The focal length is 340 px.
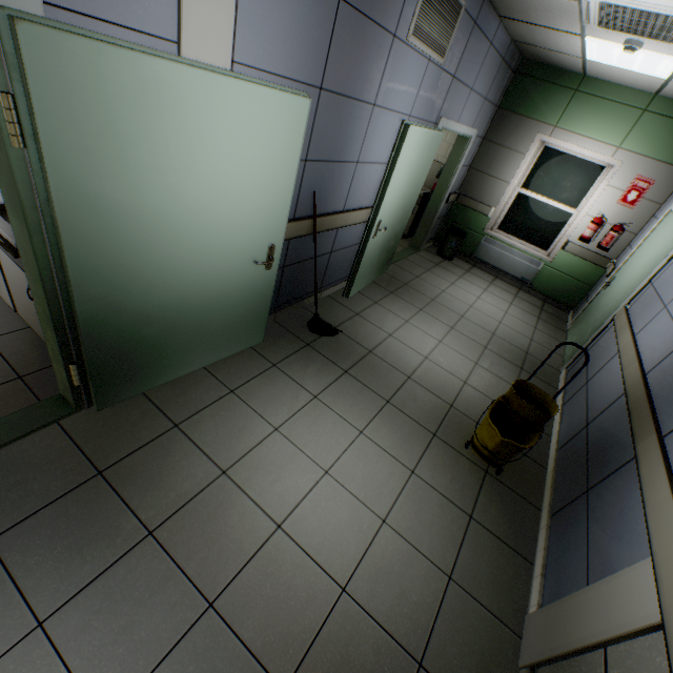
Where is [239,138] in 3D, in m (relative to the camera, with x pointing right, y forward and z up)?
(-0.55, 1.91, 1.12)

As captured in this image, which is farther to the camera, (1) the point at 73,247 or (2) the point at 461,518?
(2) the point at 461,518

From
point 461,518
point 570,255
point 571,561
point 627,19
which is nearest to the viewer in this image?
point 571,561

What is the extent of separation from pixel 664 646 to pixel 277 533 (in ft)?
5.79

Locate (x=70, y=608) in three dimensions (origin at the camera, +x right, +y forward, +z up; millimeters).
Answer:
(-1218, 1544, -1247)

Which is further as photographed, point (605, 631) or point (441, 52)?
point (441, 52)

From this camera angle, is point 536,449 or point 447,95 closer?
point 536,449

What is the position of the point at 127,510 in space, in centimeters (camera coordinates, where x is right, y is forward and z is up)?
(-118, 190, -98)

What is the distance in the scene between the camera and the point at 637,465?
1927 mm

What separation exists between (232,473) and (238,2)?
266 cm

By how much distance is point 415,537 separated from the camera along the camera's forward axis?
225 cm

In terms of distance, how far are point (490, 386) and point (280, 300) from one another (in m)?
2.56

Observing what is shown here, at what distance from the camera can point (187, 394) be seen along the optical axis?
2.61 metres

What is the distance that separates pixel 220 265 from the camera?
7.66ft

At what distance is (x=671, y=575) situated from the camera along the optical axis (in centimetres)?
134

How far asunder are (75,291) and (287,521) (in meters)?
1.77

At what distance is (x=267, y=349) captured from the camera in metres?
3.27

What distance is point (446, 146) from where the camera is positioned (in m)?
6.54

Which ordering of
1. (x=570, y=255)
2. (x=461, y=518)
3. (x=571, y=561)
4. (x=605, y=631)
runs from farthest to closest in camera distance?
(x=570, y=255)
(x=461, y=518)
(x=571, y=561)
(x=605, y=631)

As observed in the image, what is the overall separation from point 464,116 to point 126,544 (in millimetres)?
6072

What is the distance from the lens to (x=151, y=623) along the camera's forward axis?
5.19 ft

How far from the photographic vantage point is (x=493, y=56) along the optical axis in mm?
4566

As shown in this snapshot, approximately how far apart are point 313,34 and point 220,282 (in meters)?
1.71
